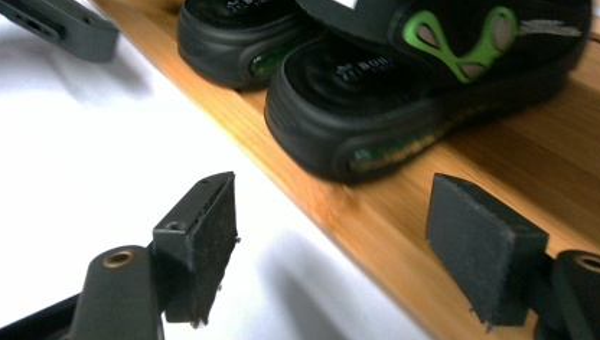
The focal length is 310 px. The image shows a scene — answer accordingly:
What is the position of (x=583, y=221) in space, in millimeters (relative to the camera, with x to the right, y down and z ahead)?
(117, 21, 128)

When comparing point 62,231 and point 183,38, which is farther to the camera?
point 183,38

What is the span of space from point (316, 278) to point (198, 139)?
0.314ft

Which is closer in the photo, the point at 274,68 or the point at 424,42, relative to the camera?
the point at 424,42

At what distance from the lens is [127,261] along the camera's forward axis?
61 mm

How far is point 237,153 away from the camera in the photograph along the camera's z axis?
0.526 ft

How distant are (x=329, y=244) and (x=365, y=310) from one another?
0.029 m

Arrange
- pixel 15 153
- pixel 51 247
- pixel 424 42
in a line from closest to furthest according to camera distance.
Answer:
1. pixel 424 42
2. pixel 51 247
3. pixel 15 153

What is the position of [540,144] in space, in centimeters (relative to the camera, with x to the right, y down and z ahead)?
(11.6, -1.2, 15.0)

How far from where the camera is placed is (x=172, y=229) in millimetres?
65

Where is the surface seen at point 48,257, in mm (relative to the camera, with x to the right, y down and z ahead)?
(-108, 38, 134)

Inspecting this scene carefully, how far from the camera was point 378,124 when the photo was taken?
123 millimetres

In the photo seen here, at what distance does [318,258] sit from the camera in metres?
0.128

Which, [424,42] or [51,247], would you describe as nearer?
[424,42]

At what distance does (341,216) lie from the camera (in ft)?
0.424

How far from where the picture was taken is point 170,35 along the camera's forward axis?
212 mm

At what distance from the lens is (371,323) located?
114 millimetres

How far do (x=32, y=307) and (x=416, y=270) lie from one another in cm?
14.9

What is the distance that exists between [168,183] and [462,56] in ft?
0.463

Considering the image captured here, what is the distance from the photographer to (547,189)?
136 mm

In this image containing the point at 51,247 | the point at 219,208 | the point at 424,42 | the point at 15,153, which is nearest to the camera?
the point at 219,208

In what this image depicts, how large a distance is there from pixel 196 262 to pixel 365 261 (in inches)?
2.80

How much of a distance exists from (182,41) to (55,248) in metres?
0.120
